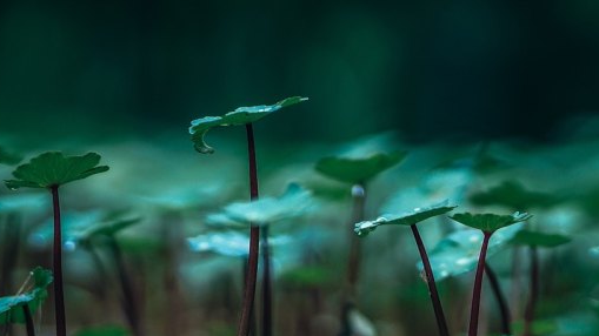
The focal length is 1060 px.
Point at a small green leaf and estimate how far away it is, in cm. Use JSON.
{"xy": [234, 120], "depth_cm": 29.1}
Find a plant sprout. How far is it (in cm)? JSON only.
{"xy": [253, 244], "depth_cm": 30.6}
